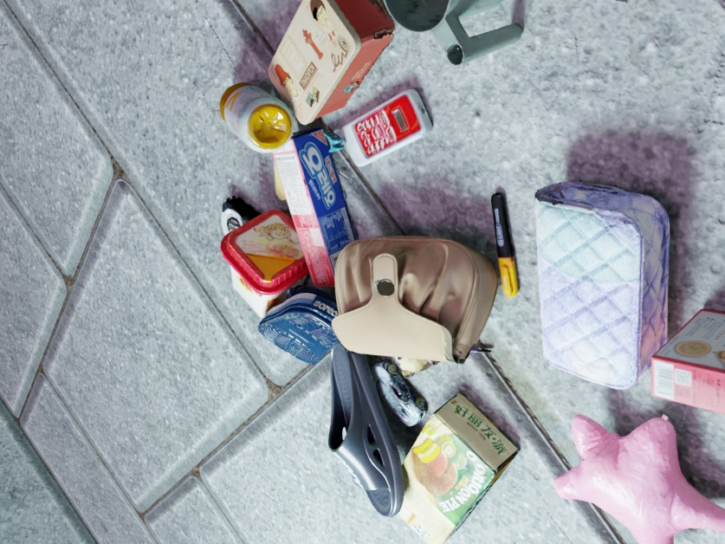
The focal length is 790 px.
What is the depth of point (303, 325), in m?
1.069
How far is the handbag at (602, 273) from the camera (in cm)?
79.8
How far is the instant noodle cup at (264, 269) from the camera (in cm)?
115.1
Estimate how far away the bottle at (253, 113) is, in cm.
101.6
